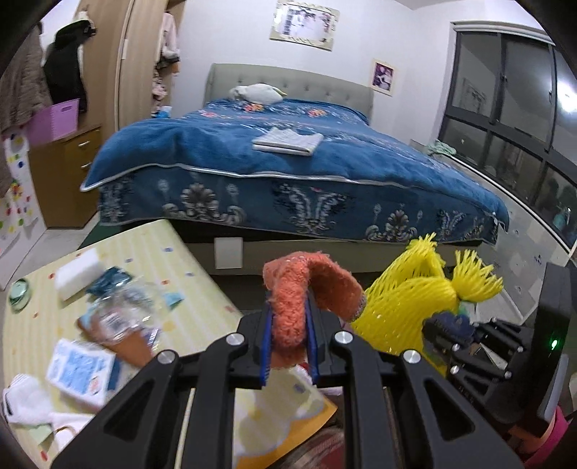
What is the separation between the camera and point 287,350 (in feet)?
0.288

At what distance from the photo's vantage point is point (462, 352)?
13.0 centimetres

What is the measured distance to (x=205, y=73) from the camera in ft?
5.796

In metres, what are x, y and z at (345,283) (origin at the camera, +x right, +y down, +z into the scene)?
(0.037, 0.026, 0.138)

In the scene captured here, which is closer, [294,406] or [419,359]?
[419,359]

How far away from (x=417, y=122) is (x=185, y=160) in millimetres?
2656

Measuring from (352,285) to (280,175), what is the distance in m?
0.411

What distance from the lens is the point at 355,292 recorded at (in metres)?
0.144

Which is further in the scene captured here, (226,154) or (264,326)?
(226,154)

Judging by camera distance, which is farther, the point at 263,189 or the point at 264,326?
the point at 263,189

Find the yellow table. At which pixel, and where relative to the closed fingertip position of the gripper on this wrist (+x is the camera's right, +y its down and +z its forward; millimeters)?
(178, 264), offset (-188, 1, 218)

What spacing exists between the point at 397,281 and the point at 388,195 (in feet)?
1.413

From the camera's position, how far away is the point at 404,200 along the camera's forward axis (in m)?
0.613

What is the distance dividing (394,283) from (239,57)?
2.623m

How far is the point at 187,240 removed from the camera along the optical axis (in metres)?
0.610

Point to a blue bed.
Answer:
(289, 169)

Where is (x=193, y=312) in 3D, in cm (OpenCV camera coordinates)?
(-13.1, 9.4, 27.7)

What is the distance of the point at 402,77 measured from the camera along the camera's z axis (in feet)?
6.628

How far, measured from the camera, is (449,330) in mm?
157
